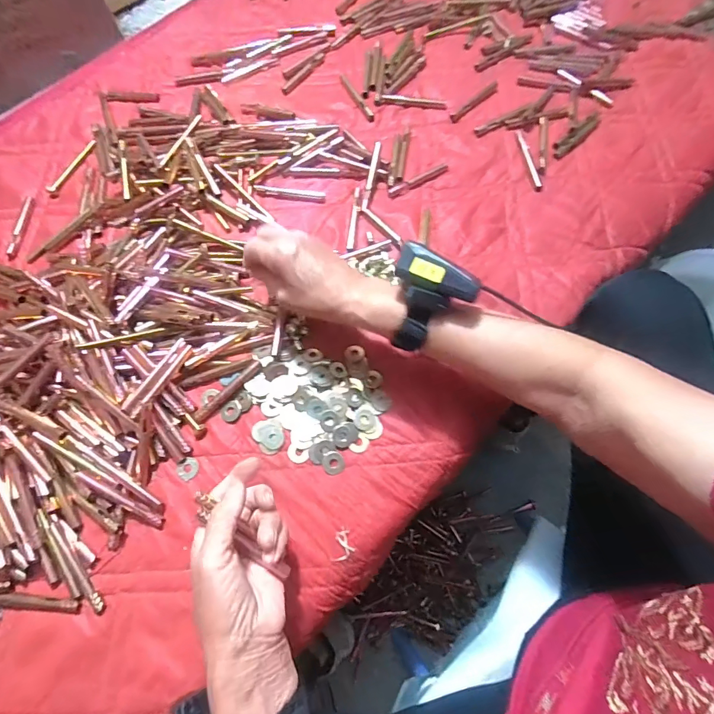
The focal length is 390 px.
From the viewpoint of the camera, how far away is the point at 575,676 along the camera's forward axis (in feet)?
1.00

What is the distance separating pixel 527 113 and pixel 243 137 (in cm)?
37.6

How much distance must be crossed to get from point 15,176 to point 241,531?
564mm

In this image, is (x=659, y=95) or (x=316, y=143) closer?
(x=316, y=143)

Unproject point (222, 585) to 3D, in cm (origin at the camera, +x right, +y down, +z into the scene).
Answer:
(-9.0, 15.2, 26.2)

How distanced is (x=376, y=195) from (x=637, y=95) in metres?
0.43

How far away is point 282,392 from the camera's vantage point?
41.3 cm

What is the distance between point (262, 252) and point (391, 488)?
0.26 meters

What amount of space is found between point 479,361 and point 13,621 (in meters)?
0.47

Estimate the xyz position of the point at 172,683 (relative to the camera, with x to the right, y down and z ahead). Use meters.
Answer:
(-0.158, 0.279, 0.336)

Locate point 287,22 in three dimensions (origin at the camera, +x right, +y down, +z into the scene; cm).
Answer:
(-10.8, -52.0, 60.9)

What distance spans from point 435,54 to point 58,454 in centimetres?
69.0

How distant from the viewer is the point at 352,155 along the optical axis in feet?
1.67

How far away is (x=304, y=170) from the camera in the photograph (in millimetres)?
506

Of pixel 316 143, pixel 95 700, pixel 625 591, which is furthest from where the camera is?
pixel 316 143

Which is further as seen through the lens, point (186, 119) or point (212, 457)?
point (186, 119)

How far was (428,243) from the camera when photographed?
0.47m

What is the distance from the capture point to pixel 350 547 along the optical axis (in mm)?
366

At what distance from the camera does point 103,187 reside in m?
0.51

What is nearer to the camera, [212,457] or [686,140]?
[212,457]

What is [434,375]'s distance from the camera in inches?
16.23

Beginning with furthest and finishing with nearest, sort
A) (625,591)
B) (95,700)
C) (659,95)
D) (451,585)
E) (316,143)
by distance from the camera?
(451,585)
(659,95)
(316,143)
(625,591)
(95,700)

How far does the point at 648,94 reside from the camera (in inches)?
22.35
